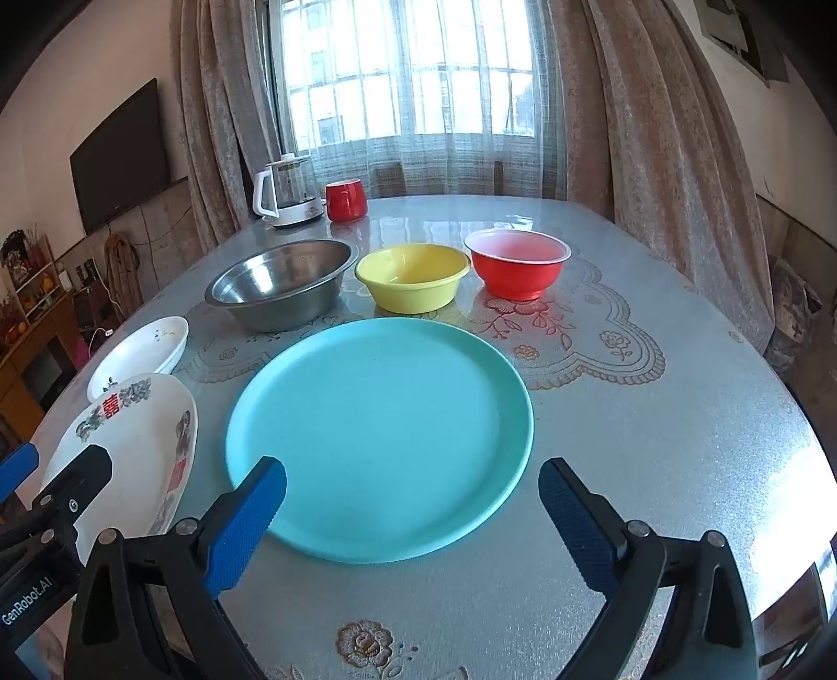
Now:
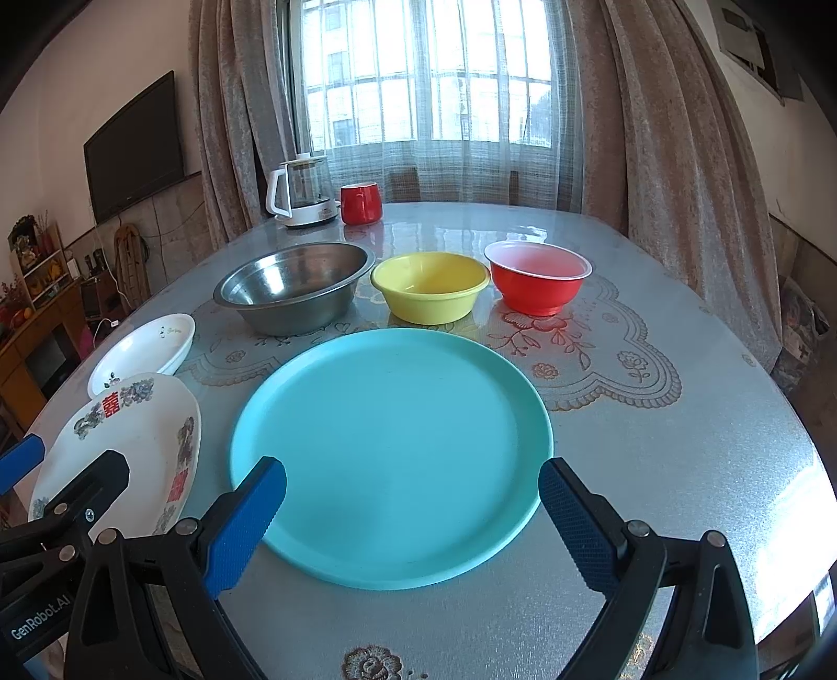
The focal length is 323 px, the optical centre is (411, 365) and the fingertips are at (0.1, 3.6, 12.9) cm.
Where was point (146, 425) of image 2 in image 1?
[144, 423]
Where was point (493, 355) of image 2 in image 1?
[475, 340]
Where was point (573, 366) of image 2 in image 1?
[554, 347]
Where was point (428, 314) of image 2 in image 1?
[411, 303]
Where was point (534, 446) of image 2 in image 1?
[515, 424]
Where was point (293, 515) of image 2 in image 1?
[287, 499]
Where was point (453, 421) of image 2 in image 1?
[437, 403]
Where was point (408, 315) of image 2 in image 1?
[392, 305]
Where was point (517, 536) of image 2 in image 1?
[499, 508]
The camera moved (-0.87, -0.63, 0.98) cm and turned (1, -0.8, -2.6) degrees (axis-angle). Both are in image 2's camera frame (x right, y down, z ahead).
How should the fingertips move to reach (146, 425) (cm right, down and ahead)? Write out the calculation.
Same point in image 1: (144, 423)
Lens distortion: too large to triangulate
Estimated depth ≈ 18.9 cm
Right of the camera ≈ -21.1 cm
Down from the camera ≈ 4.8 cm
Offset = (right, down, depth) - fingertips = (-21.1, 4.8, 18.9) - (0.1, 3.6, 12.9) = (-21.2, 1.2, 6.0) cm
Between the fingers? no
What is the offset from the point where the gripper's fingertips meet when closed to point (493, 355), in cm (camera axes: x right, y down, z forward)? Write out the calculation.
Same point in image 1: (475, 340)
Lens distortion: too large to triangulate
Estimated depth ≈ 24.4 cm
Right of the camera = (x - centre x) × depth / focal length = (493 - 411) × 24.4 / 323 = 6.2 cm
Down from the camera = (y - centre y) × depth / focal length = (355 - 365) × 24.4 / 323 = -0.8 cm
Offset = (right, down, depth) - fingertips = (6.2, -0.8, 24.4) - (0.1, 3.6, 12.9) = (6.1, -4.4, 11.5) cm
Between the fingers? no
